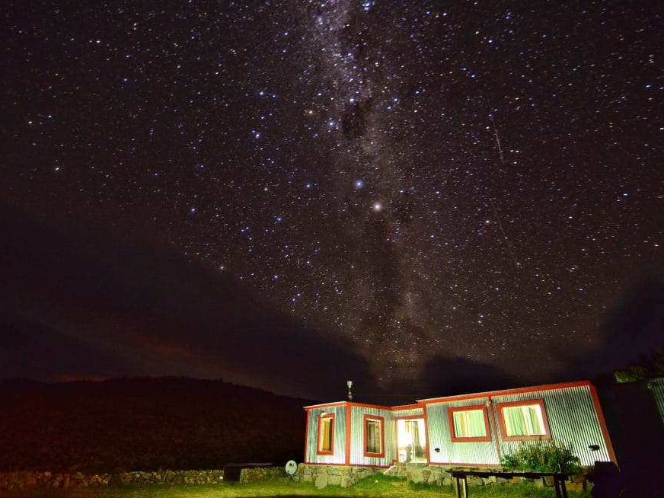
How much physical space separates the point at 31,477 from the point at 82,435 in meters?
13.9

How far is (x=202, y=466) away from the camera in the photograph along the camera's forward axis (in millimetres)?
23178

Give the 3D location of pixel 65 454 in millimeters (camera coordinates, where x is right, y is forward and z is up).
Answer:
(-15242, 21394, -11785)

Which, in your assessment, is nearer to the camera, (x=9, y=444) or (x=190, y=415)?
(x=9, y=444)

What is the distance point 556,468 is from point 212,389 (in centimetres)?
4188

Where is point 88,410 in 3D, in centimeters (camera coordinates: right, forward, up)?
(-2044, 3141, -1364)

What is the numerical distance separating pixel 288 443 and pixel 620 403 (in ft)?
87.1

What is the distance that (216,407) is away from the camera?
3912 centimetres

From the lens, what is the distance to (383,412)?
64.3 feet

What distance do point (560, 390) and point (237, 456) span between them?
22.1 meters

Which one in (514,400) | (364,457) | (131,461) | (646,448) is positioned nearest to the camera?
(646,448)

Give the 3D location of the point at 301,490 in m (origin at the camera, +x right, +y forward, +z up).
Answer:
(-1.31, 15.82, -10.27)

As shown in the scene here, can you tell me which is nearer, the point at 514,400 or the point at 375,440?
the point at 514,400

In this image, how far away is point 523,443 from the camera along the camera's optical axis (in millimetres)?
14327

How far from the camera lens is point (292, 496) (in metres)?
14.1

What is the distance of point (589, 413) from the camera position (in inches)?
524

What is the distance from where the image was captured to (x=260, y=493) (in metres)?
14.7

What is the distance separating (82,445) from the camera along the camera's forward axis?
929 inches

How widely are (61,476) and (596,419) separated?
20.2 meters

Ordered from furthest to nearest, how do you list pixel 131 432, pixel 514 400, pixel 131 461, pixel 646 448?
pixel 131 432 > pixel 131 461 > pixel 514 400 > pixel 646 448

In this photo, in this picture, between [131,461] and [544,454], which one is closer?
[544,454]

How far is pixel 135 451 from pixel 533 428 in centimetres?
2364

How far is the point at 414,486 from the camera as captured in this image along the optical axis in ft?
48.8
